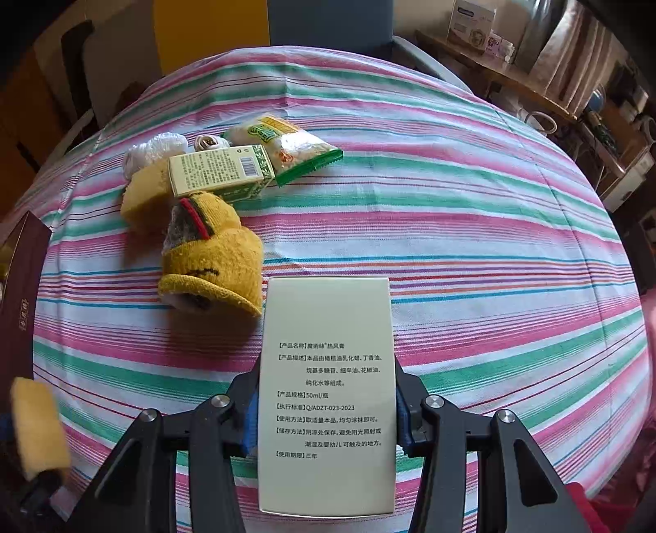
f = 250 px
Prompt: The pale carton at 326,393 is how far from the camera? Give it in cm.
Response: 7.9 centimeters, roughly.

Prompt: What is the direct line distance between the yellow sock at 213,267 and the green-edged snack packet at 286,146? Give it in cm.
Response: roughly 11.5 centimeters

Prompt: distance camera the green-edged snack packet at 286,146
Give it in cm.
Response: I'd say 17.0 centimeters.

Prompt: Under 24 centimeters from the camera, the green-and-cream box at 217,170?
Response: Yes.

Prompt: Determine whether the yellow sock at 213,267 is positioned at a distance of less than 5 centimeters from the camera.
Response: No.

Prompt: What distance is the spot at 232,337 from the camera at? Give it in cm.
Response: That's 13.9 centimeters.

